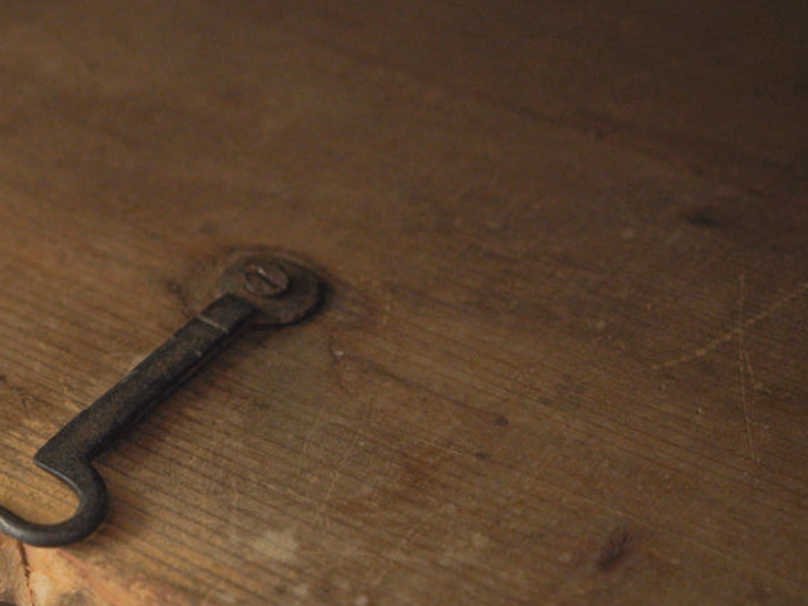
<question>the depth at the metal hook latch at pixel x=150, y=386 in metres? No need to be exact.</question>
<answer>0.43 metres.</answer>
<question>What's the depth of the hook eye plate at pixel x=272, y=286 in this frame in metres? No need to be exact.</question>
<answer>0.46 metres.</answer>
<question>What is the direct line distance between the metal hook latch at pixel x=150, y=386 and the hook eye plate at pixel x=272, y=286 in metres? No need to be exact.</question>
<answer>0.04 metres.</answer>
